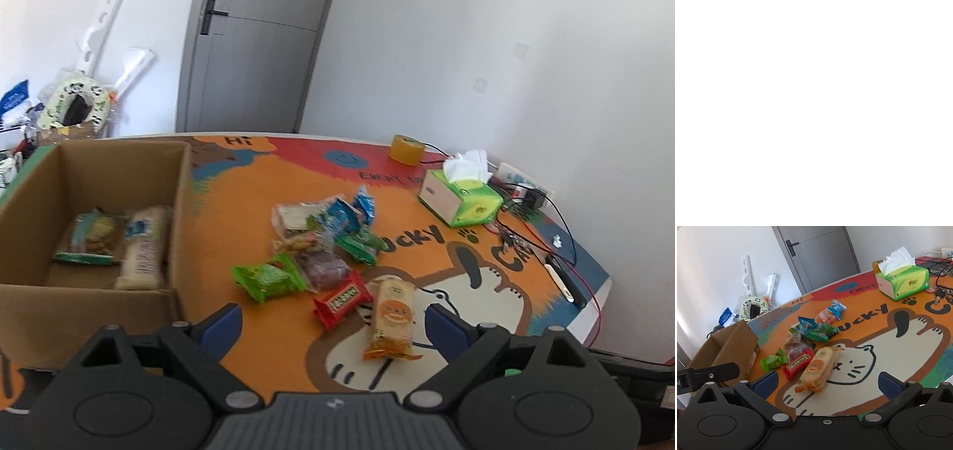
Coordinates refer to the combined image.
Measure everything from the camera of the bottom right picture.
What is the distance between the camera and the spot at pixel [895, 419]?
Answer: From where the picture was taken, the spot at pixel [895, 419] is about 51 mm away.
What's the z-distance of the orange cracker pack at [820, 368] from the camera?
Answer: The distance between the lens and the orange cracker pack at [820, 368] is 237 mm.
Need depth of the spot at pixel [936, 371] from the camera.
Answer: From the viewpoint of this photo, the spot at pixel [936, 371] is 167 mm away.
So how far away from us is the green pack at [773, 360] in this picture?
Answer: The picture puts the green pack at [773, 360] at a depth of 309 mm.
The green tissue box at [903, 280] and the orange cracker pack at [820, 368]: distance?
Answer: Taking depth into account, the green tissue box at [903, 280] and the orange cracker pack at [820, 368] are 281 mm apart.
